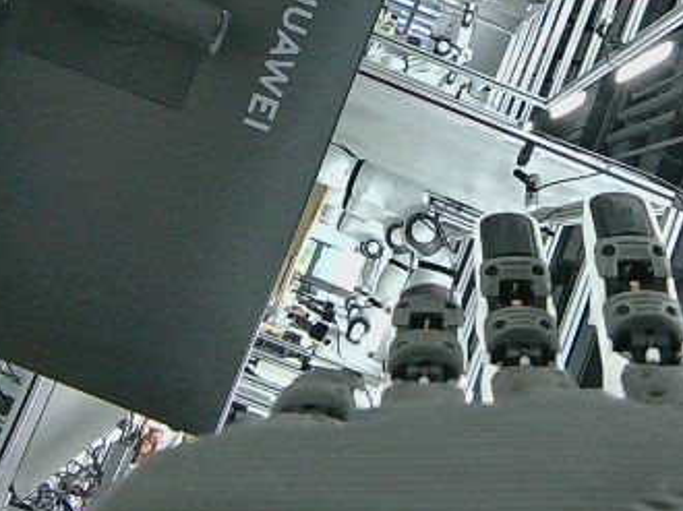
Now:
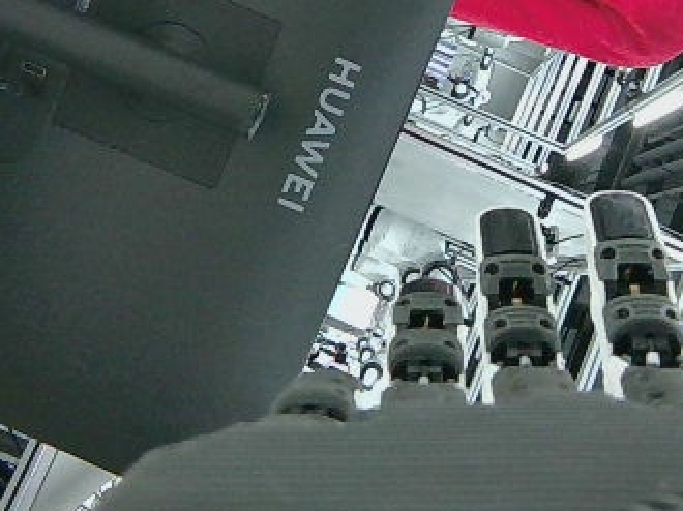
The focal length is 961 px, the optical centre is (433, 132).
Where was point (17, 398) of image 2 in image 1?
out of view
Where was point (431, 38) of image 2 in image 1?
out of view
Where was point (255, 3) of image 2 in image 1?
out of view
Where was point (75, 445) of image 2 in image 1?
[50, 367]
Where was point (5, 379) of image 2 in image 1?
out of view
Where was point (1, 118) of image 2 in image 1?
out of view
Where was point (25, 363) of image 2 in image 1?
out of view
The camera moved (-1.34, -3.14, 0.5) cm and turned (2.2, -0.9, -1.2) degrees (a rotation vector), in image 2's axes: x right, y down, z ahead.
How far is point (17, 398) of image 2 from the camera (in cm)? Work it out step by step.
Same point in image 1: out of view, so can't triangulate
Depth ≈ 64.4 cm
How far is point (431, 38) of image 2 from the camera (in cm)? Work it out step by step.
Same point in image 1: out of view, so can't triangulate
Depth ≈ 64.0 cm
